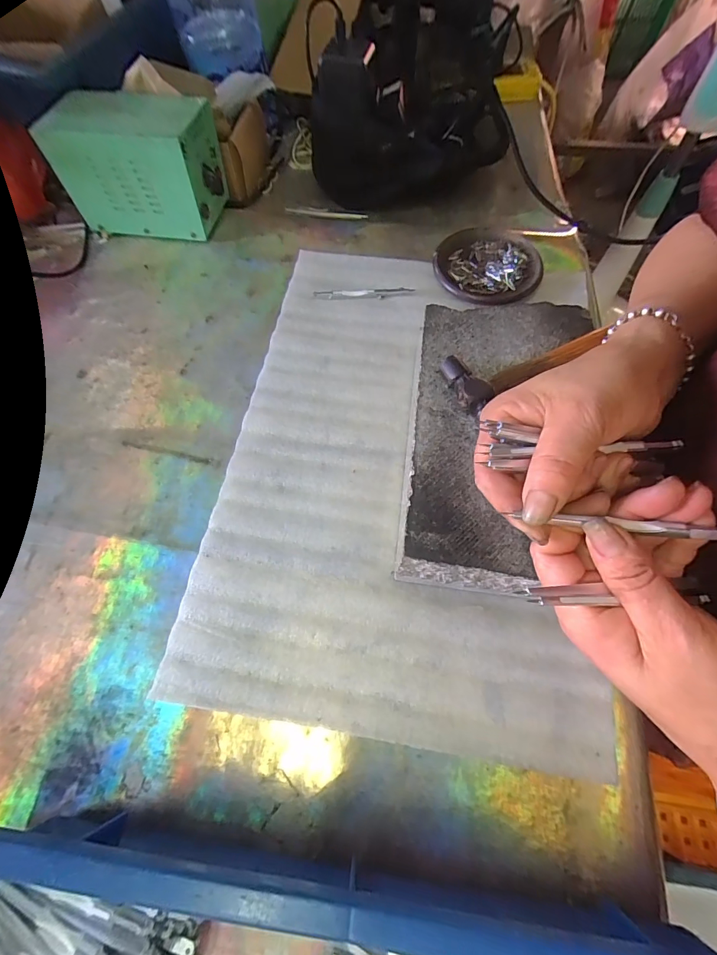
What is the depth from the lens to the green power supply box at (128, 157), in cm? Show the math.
Edge pixels: (29, 133), (217, 134)
Actual span across the view ≈ 22.0 cm
Span in pixels = √((217 - 29)² + (134 - 133)²) = 188 px
Focal length ≈ 380 px
Distance from the camera = focal length × actual span / span in pixels = 380 × 22.0 / 188 = 44.5 cm
